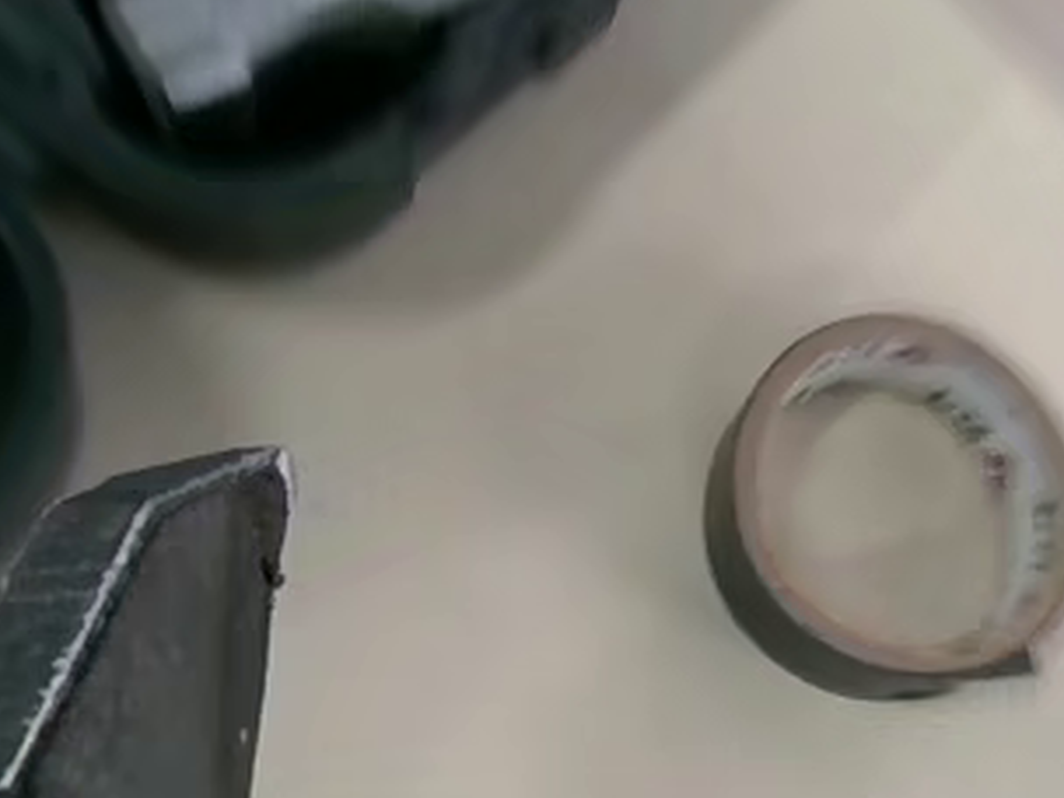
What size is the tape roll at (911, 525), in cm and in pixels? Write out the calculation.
Physical size: about 5.0 cm
Endpoints: (740, 411), (1054, 620)
Apparent size = sqrt((1054 - 740)^2 + (620 - 411)^2) = 377 px
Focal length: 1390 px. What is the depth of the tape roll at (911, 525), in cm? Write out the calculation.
Depth = focal length * physical size / apparent size = 1390 * 5.0 / 377 = 18.4 cm
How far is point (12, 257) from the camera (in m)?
0.15
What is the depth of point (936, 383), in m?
0.19
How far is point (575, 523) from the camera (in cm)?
18.4
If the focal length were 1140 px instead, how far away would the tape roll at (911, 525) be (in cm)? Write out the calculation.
Depth = focal length * physical size / apparent size = 1140 * 5.0 / 377 = 15.1 cm
